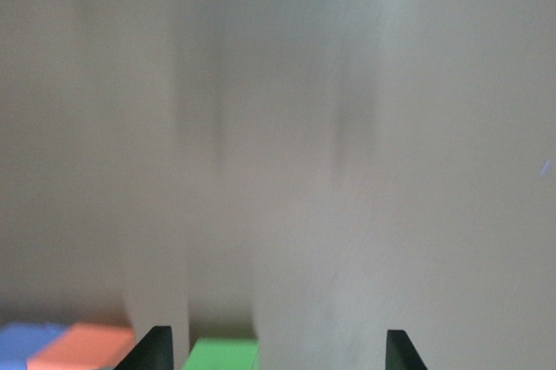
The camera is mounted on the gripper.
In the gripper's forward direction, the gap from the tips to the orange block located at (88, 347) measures 0.14 m.
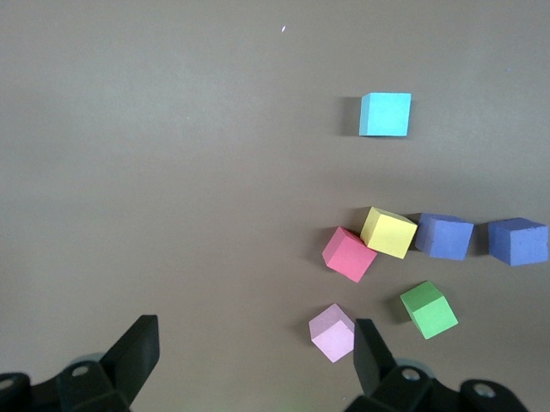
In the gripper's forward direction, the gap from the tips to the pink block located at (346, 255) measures 0.37 m.
